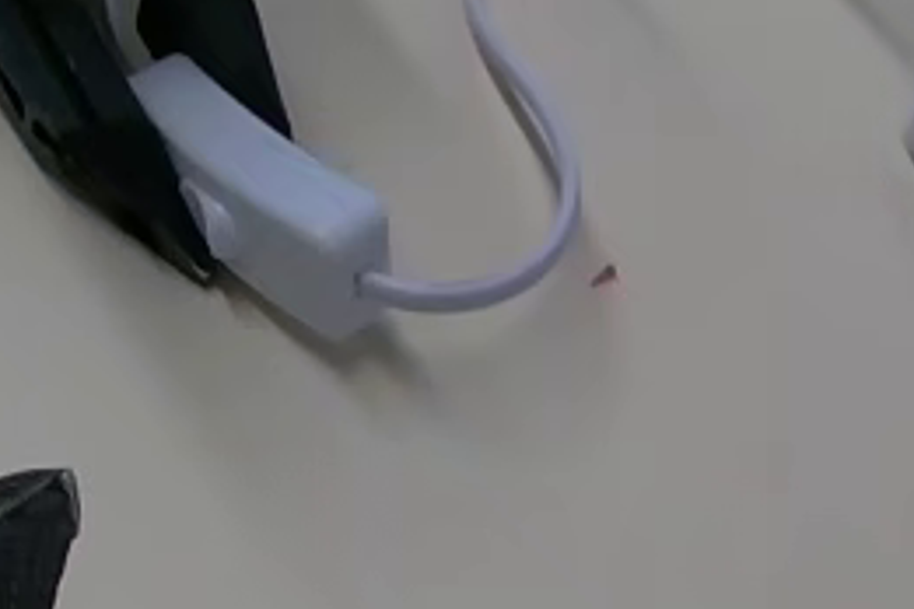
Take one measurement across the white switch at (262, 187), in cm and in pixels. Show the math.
True size ≈ 2.4 cm
Endpoints: (215, 255), (293, 144)
Size in the image = √((293 − 215)² + (255 − 144)²) = 136 px
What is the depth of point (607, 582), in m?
0.222
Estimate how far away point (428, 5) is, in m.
0.287
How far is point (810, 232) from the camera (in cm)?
26.9
